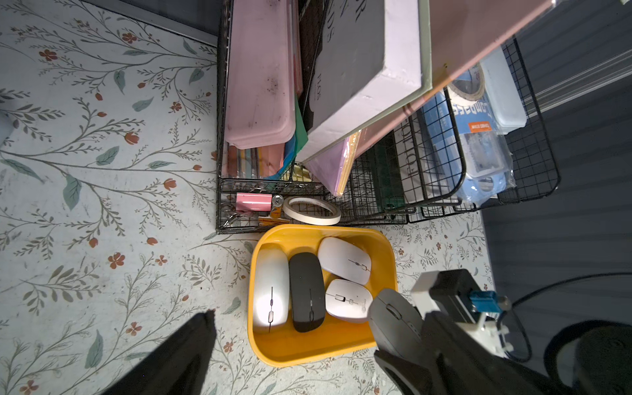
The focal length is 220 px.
Tell me how far into the scene the spot at (383, 312) sits, measured from the camera. The depth is 259 mm.
which of the spot at (176, 71) and the spot at (379, 99) does the camera see from farther away That's the spot at (176, 71).
camera to the spot at (100, 226) longer than camera to the spot at (425, 63)? Yes or no? Yes.
farther from camera: the spot at (288, 92) than the spot at (543, 269)? Yes or no? No.
